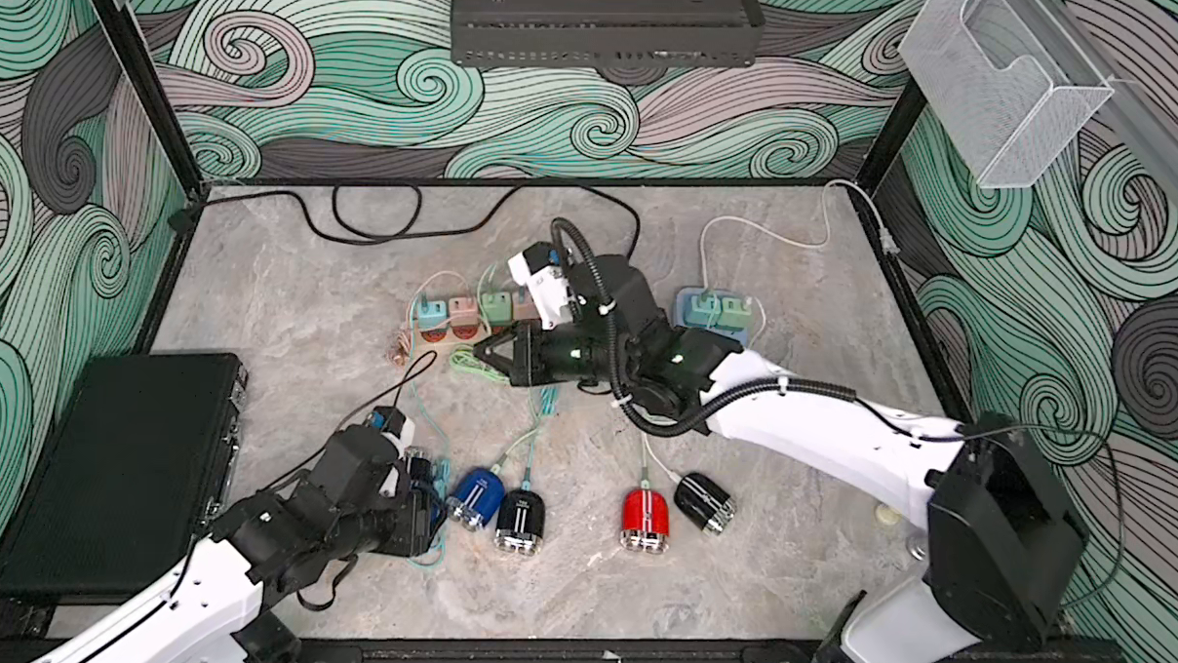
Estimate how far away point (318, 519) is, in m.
0.626
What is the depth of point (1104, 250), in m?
0.799
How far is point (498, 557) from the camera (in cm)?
83.6
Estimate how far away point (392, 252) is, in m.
1.142
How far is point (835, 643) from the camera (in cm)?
65.2
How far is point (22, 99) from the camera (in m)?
0.845
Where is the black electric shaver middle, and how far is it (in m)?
(522, 522), 0.835 m
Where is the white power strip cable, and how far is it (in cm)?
(891, 245), 118.8 cm
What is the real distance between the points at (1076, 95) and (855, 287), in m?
0.399
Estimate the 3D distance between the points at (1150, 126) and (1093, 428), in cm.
34.7
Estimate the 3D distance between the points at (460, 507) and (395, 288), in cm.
36.7
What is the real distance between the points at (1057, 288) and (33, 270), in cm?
124.8
